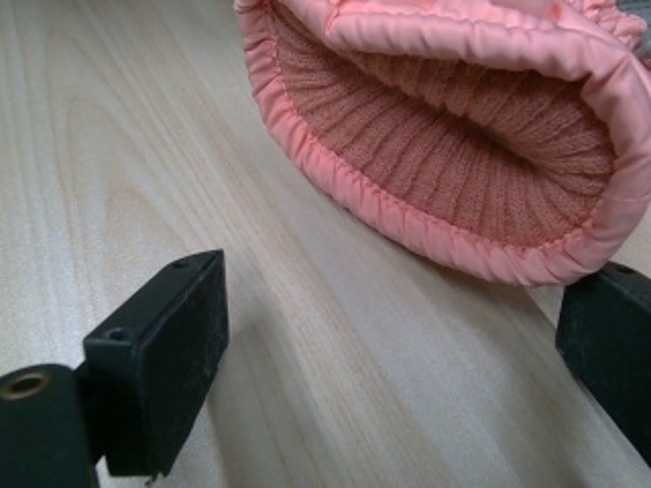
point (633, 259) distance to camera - 10.9 cm
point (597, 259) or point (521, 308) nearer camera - point (597, 259)
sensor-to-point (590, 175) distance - 7.3 cm
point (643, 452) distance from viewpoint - 6.6 cm
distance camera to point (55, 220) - 12.4 cm
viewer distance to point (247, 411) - 9.6 cm
